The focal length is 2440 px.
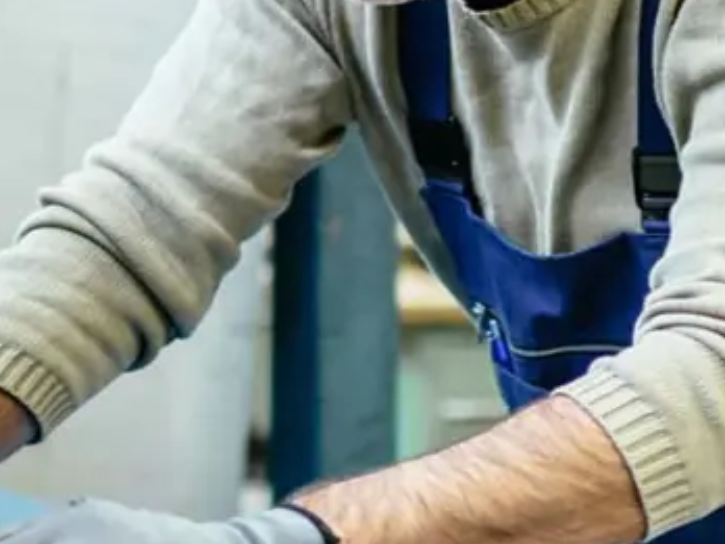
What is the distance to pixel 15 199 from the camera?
1.96 metres

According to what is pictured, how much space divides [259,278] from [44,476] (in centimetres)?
23

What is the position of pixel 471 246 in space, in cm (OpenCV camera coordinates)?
(7, -1, 146)

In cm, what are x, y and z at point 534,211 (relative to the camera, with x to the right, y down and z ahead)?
(10, -3, 140)

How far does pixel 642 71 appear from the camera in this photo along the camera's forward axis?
1.31 metres

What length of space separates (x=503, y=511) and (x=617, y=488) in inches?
2.1

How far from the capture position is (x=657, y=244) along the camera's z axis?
1312 millimetres

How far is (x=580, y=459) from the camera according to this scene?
110cm

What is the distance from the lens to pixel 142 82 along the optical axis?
1947 mm

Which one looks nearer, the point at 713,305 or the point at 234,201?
the point at 713,305

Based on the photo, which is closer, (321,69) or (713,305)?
(713,305)

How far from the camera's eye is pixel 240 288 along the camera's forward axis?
199 centimetres

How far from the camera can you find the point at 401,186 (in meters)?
1.58

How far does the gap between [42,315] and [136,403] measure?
62cm

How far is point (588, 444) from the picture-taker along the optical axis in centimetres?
111

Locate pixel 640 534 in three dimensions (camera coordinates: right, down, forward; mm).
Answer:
(127, 120, 1115)

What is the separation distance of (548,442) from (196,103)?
0.45 metres

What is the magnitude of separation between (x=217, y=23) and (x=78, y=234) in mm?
171

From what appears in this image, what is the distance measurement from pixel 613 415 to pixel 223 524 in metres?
0.18

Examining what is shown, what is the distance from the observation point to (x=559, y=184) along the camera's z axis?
1356 millimetres
